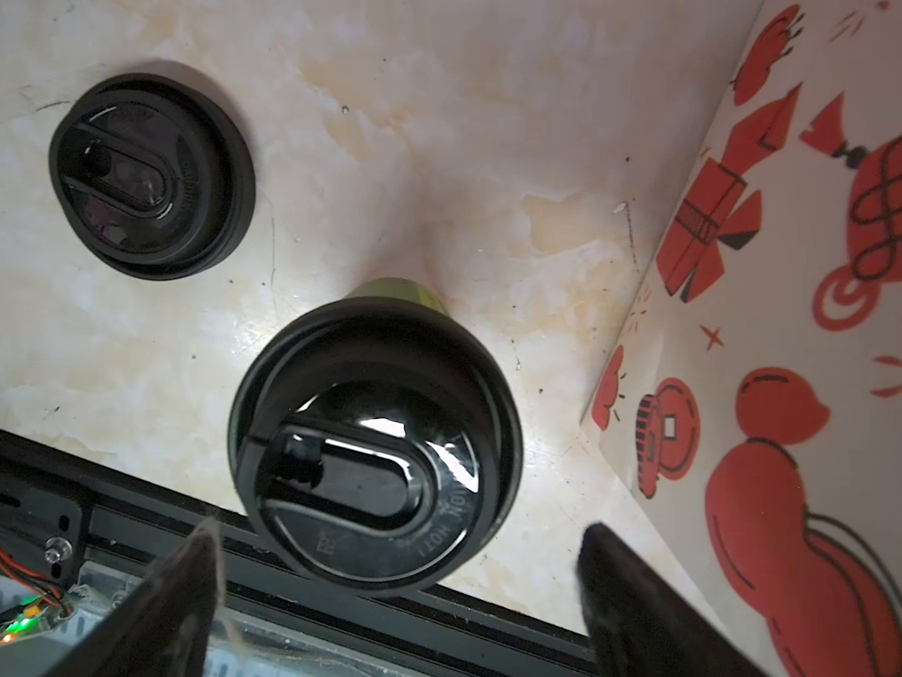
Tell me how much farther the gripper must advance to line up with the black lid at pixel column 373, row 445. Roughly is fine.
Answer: Approximately 1 in.
